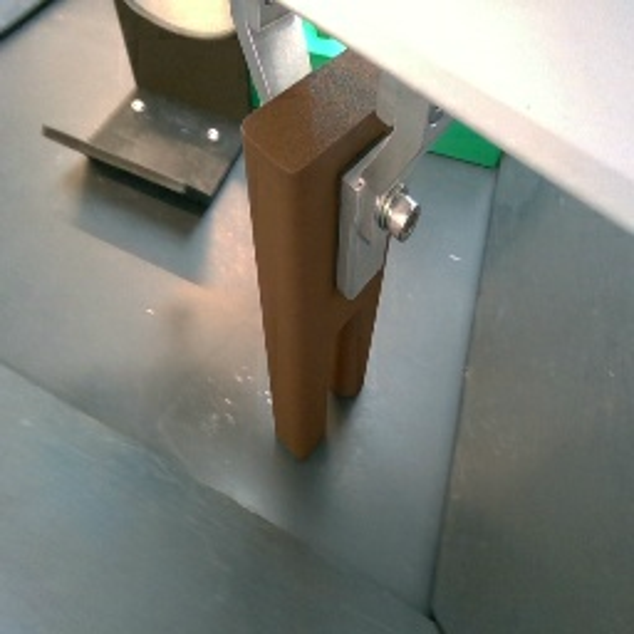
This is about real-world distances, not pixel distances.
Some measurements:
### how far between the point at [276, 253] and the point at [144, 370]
Approx. 15 cm

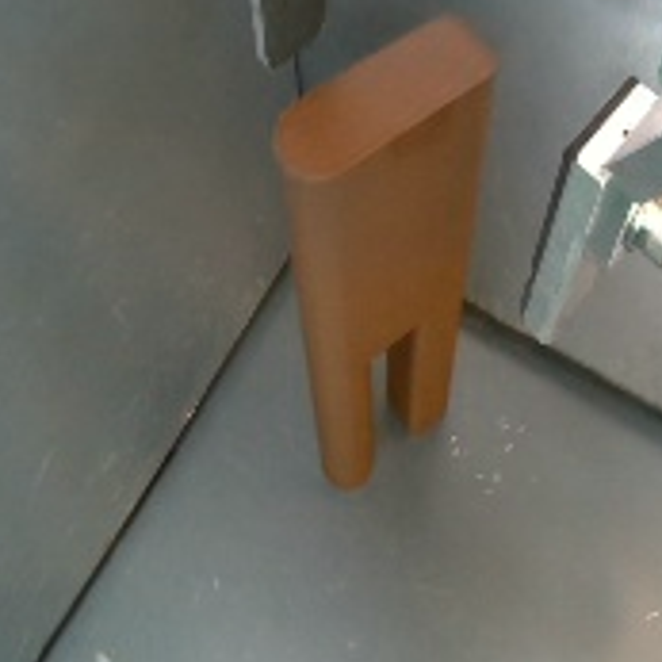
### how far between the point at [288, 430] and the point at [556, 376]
Approx. 13 cm

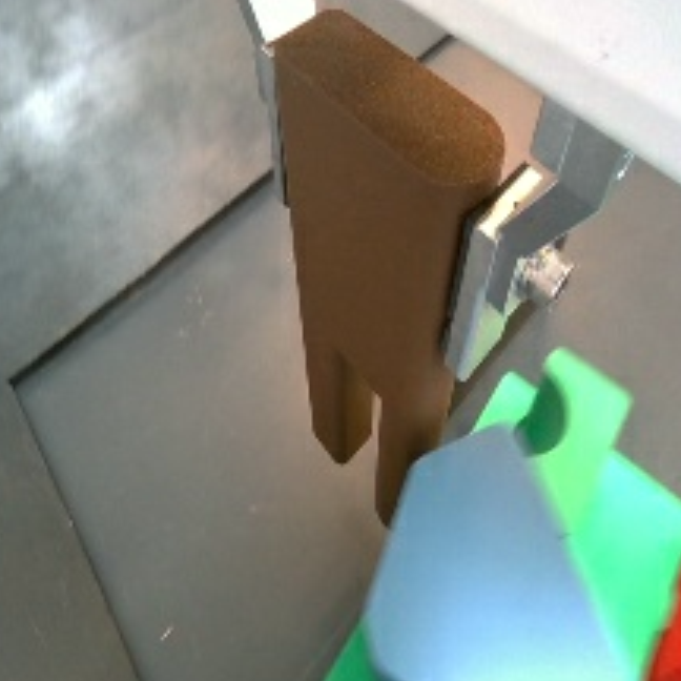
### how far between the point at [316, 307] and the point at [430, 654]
Approx. 10 cm

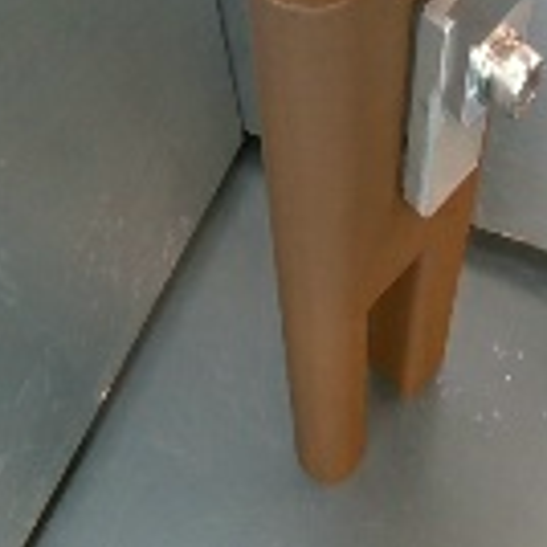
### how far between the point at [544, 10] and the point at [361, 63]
Approx. 15 cm

